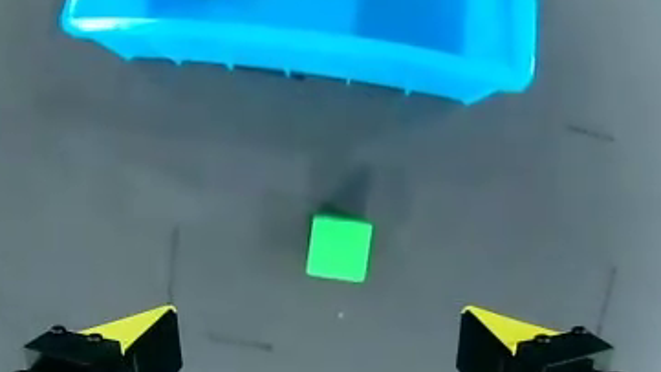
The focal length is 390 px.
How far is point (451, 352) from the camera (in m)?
0.219
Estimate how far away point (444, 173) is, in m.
0.221
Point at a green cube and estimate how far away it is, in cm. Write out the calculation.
Pixel: (339, 239)
Opposite edges: (335, 280), (343, 216)
Apparent size = √((343 − 335)² + (280 − 216)²) = 64 px
Real size ≈ 3.2 cm
Distance = focal length × real size ÷ apparent size = 390 × 3.2 ÷ 64 = 19.5 cm
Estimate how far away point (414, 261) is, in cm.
21.9
